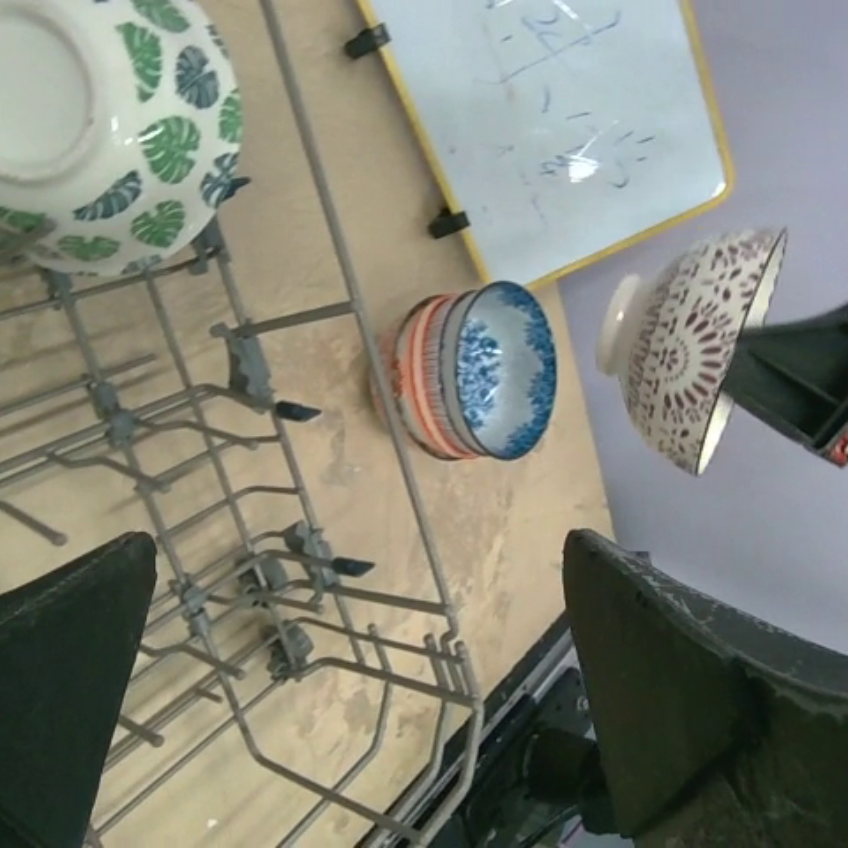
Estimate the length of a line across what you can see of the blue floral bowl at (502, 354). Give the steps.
Actual size ≈ 11.8 cm
Edges: (501, 283), (501, 458)
Size in the image = 458 − 283 = 175 px
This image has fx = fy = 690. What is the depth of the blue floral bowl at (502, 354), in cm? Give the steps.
Depth = focal length × actual size ÷ size in the image = 690 × 11.8 ÷ 175 = 46.5 cm
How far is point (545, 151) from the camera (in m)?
0.535
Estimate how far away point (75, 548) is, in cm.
35.3
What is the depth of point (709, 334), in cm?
28.0
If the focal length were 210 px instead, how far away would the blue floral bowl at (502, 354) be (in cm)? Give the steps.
Depth = focal length × actual size ÷ size in the image = 210 × 11.8 ÷ 175 = 14.2 cm
